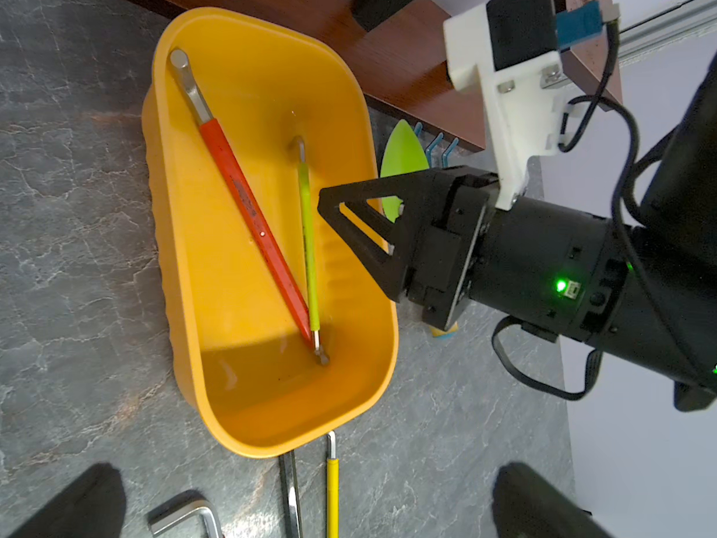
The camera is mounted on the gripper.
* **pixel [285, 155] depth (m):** 0.313
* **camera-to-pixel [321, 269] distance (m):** 0.327
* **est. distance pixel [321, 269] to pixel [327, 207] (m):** 0.110
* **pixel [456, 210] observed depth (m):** 0.181
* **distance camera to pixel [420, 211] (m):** 0.185
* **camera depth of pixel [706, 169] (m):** 0.132
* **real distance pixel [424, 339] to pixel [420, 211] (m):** 0.274
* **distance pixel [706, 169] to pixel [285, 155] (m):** 0.250
